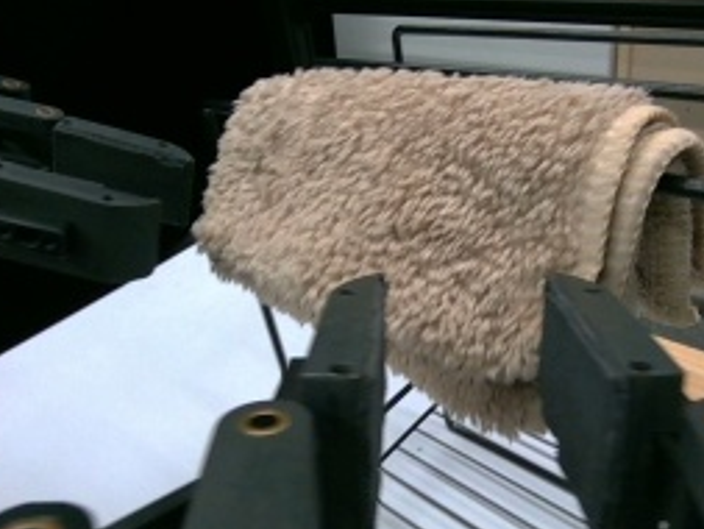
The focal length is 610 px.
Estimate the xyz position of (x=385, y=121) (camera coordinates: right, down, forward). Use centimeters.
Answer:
(1.0, -4.0, 16.9)

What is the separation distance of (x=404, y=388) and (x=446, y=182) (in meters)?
0.32

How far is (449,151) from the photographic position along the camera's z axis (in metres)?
0.15

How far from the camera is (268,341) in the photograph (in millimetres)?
530

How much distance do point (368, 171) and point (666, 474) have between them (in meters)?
0.12

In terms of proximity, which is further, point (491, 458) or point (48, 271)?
point (48, 271)

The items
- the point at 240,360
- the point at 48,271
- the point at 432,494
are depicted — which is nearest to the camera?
the point at 432,494

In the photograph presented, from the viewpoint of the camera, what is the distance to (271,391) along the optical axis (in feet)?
1.57

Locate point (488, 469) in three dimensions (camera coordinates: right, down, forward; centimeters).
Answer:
(8.7, 13.1, 37.6)

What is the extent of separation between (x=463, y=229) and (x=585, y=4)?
1008 millimetres

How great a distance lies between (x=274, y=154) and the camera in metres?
0.19

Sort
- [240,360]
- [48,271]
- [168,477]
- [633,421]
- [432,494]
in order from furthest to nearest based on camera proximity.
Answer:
[48,271], [240,360], [168,477], [432,494], [633,421]

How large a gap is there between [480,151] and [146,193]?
10.4cm

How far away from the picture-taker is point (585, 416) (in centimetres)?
7.7

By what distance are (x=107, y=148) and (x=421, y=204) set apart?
0.10 m

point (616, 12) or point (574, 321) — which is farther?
point (616, 12)

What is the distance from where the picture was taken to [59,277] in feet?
5.18

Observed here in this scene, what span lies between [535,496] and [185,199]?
0.912ft

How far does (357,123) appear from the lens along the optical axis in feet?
0.57

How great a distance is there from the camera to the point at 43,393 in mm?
528

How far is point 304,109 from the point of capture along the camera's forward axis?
18.7 centimetres

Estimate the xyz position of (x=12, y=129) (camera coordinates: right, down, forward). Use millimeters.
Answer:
(-100, -40, 191)

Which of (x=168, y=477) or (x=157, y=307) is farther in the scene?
(x=157, y=307)
